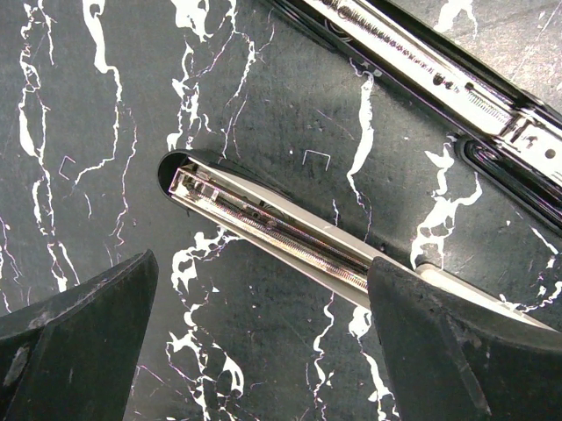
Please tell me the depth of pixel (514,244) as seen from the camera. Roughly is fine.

I'd estimate 7 in.

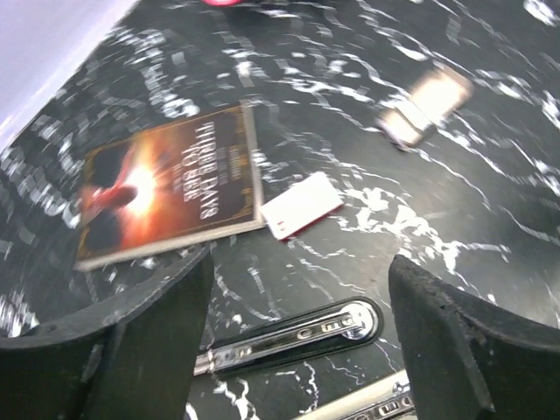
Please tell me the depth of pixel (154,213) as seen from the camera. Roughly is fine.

I'd estimate 16 in.

